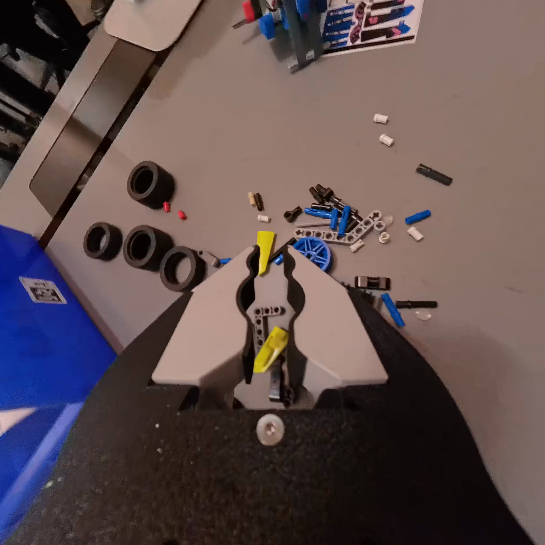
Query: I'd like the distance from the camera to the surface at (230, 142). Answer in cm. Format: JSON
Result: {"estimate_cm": 23.0}
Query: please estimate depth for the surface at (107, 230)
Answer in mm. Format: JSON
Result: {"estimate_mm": 249}
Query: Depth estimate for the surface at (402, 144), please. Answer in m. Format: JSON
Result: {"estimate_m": 0.175}
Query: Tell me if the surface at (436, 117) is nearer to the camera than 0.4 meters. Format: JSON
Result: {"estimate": true}
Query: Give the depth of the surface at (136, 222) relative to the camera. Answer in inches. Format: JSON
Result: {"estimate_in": 10.1}
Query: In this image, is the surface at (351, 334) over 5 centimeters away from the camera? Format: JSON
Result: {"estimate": true}
